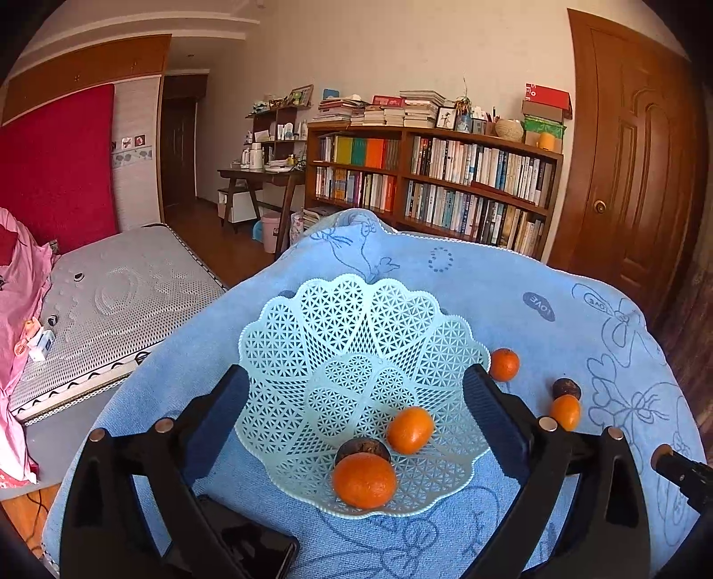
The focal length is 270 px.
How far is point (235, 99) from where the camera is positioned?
276.5 cm

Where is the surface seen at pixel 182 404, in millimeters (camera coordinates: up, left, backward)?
(-81, 122, -156)

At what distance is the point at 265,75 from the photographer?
7.276 feet

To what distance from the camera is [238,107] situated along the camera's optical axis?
9.050 feet

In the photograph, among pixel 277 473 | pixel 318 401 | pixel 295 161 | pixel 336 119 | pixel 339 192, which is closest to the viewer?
pixel 277 473

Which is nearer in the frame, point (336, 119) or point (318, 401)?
point (318, 401)

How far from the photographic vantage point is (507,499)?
0.494 ft

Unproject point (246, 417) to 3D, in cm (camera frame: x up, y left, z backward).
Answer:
(-8.5, 7.3, -16.2)

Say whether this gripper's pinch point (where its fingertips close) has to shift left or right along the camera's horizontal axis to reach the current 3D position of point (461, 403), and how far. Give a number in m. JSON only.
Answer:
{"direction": "right", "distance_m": 0.097}

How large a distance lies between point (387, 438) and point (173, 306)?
3.399ft

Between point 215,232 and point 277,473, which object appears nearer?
point 277,473

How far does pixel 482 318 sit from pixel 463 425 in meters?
0.207

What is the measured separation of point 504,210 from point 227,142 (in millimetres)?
3655

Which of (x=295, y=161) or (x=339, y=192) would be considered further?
(x=295, y=161)

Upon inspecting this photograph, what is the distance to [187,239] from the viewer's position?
253.3 centimetres

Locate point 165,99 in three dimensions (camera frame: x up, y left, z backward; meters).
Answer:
(3.290, 3.214, -2.971)

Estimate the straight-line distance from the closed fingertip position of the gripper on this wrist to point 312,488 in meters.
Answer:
0.091

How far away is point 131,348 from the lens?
2.241ft

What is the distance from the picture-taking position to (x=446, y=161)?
49.05 inches

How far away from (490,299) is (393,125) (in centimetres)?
127.9

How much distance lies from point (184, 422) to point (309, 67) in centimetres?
267.0

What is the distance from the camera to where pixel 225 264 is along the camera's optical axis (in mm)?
2105

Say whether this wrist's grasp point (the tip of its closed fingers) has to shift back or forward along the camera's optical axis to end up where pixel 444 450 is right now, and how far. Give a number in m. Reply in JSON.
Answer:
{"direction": "forward", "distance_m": 0.049}

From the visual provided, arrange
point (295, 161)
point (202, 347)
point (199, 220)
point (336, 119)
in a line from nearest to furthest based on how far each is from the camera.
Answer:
point (202, 347)
point (336, 119)
point (295, 161)
point (199, 220)

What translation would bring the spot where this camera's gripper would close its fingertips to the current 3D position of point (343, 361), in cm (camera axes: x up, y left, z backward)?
(-3.5, 1.0, -13.7)

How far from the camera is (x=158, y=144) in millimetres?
2330

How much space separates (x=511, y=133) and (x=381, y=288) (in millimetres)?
1153
